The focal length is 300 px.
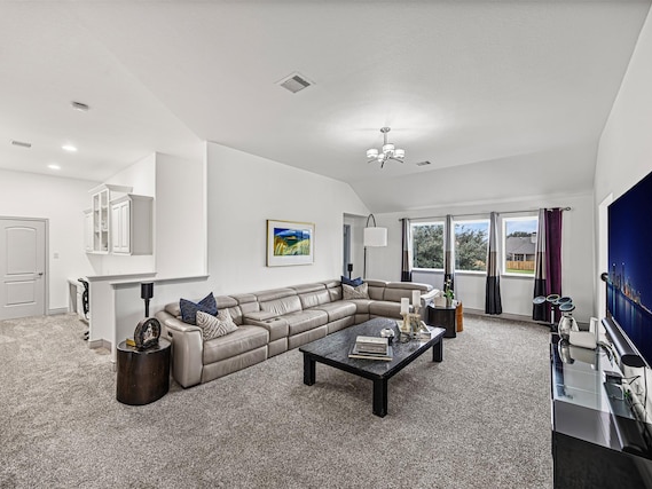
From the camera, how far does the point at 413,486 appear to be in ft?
5.94

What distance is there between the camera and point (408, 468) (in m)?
1.95

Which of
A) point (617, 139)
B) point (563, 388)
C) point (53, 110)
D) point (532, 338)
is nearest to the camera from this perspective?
point (563, 388)

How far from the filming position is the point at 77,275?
250 inches

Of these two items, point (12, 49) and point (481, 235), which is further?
point (481, 235)

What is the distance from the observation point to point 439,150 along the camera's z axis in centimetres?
447

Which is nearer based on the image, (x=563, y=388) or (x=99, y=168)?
(x=563, y=388)

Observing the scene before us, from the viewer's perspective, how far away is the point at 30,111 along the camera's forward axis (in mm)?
3387

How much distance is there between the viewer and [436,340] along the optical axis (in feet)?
11.3

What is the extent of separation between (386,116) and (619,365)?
2.97 m

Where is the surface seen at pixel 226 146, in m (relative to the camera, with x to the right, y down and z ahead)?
(-1.45, -1.44, 4.40)

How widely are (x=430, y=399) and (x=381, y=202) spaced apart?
5235 millimetres

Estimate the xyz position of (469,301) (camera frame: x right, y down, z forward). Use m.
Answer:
(3.11, 1.24, 6.56)

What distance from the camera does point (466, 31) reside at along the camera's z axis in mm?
2055

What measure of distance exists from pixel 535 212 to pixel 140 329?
669cm

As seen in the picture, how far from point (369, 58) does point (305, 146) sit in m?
2.15

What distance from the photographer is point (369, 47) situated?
2.26m

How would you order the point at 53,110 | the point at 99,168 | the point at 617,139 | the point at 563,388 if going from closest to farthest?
the point at 563,388, the point at 617,139, the point at 53,110, the point at 99,168

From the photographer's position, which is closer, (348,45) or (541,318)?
(348,45)

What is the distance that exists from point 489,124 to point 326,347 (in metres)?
3.16

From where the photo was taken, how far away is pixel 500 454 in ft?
6.85

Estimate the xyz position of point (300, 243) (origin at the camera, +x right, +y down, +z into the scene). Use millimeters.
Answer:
(-472, -22, 5657)

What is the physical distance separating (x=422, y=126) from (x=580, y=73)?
1.48m
